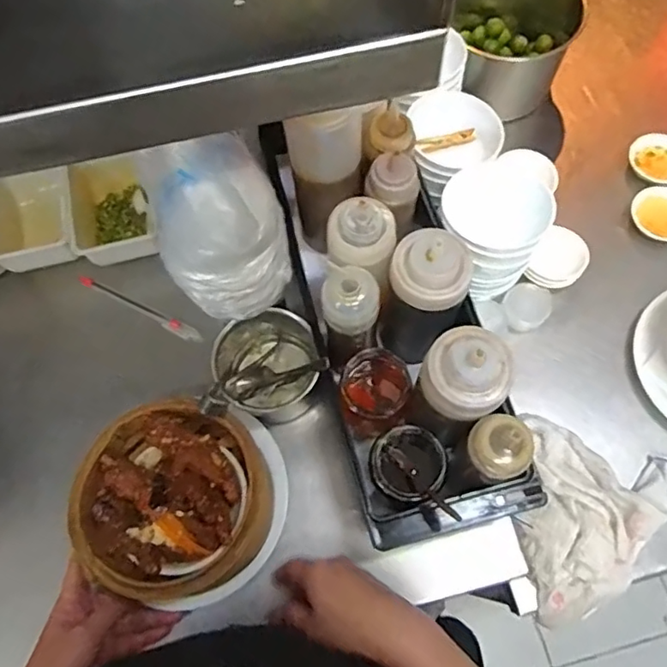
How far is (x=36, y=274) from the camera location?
637 millimetres

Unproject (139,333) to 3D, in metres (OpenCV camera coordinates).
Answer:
(-0.215, 0.000, 0.635)

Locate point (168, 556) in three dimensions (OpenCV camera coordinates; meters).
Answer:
(-0.133, 0.180, 0.462)

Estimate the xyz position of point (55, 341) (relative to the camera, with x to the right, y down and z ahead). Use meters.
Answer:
(-0.307, 0.009, 0.633)

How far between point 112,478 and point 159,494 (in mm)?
45

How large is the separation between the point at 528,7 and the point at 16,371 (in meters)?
0.77

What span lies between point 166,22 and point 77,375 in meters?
0.46

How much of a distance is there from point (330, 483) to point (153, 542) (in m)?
0.18

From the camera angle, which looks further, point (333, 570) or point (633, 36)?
point (633, 36)

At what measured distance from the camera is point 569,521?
54.8 cm

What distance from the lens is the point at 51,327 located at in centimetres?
63.5

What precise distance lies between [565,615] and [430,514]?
100.7 cm

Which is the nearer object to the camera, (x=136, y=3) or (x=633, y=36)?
(x=136, y=3)

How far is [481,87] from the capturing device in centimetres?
71.2

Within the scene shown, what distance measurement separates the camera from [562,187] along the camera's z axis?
74.0 cm

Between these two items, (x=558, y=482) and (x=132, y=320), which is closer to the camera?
(x=558, y=482)

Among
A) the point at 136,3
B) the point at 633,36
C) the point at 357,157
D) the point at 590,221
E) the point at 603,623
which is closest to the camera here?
the point at 136,3

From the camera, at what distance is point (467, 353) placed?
424 millimetres

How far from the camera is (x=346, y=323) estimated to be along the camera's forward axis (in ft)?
1.56

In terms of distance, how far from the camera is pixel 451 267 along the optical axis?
0.45m

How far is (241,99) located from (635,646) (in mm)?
1415

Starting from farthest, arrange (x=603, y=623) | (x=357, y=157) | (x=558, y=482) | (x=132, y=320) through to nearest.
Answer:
(x=603, y=623) → (x=132, y=320) → (x=558, y=482) → (x=357, y=157)

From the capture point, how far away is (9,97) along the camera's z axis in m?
0.23
